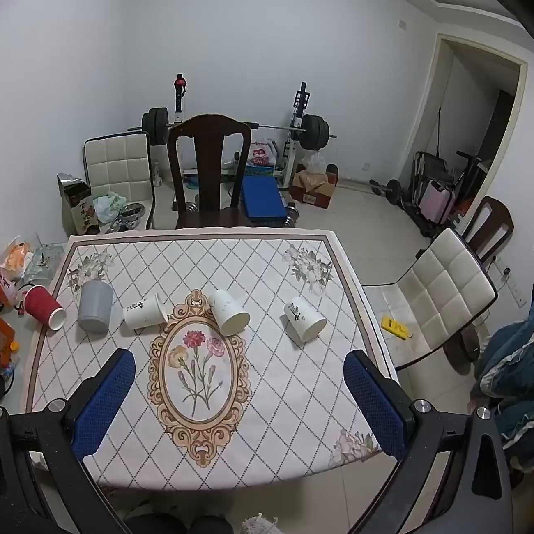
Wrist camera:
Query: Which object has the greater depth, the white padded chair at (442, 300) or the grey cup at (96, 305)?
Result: the white padded chair
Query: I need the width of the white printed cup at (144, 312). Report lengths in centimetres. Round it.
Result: 6 cm
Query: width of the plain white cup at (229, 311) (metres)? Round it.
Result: 0.06 m
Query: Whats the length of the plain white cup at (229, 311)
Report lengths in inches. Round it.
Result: 4 in
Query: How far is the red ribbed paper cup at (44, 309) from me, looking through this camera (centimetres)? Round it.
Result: 48 cm
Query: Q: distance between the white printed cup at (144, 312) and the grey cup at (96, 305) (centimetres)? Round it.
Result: 12 cm
